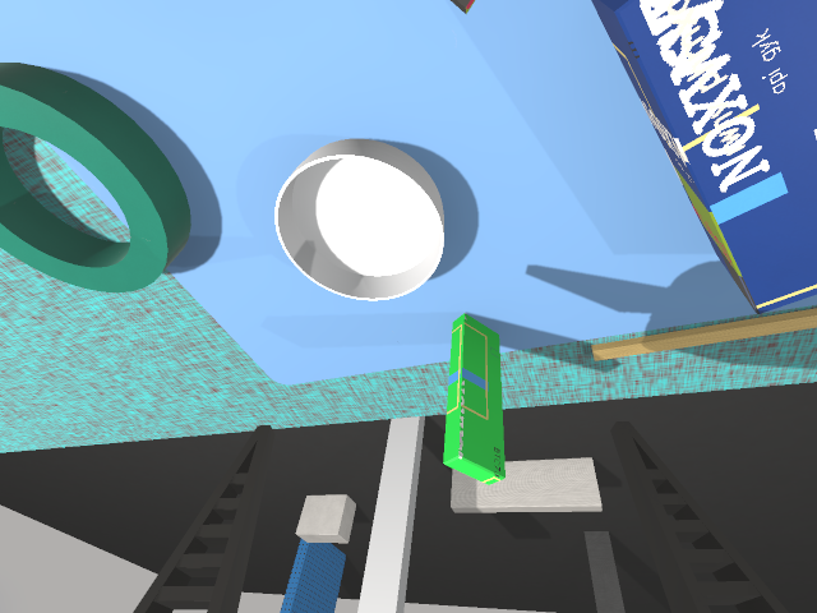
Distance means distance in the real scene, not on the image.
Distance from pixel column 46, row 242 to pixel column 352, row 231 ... 171 mm
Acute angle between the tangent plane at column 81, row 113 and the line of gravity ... 0 degrees
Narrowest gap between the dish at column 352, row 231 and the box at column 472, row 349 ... 43 mm
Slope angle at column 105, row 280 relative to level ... 0 degrees
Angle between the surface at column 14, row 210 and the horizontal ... 90 degrees
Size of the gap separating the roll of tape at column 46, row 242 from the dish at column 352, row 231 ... 55 mm
